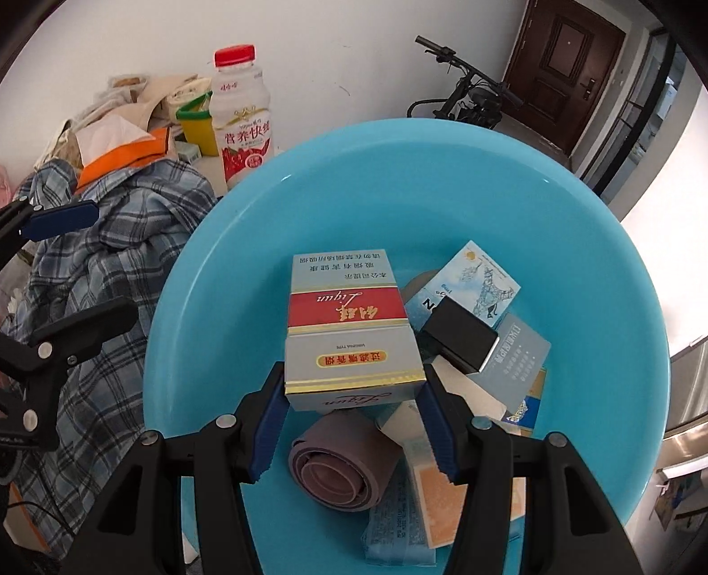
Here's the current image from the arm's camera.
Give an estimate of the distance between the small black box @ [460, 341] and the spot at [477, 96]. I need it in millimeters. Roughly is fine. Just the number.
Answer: 1478
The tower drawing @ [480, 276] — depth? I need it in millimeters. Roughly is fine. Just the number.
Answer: 191
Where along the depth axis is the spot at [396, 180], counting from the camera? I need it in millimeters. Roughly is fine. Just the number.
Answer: 167
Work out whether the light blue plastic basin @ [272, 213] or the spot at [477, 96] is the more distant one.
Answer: spot at [477, 96]
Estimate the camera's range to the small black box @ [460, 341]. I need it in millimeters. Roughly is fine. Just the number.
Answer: 141
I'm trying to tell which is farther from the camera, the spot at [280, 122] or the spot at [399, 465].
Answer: spot at [280, 122]
